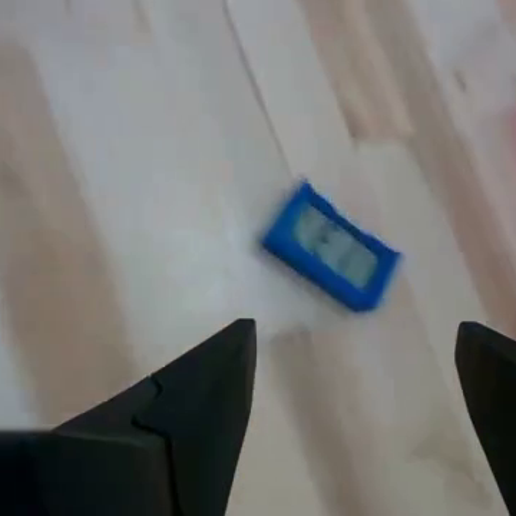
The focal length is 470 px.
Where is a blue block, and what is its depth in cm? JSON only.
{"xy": [316, 241], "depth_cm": 21.2}
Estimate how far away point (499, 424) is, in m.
0.086
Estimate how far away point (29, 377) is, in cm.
16.2
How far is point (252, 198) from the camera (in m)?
0.216
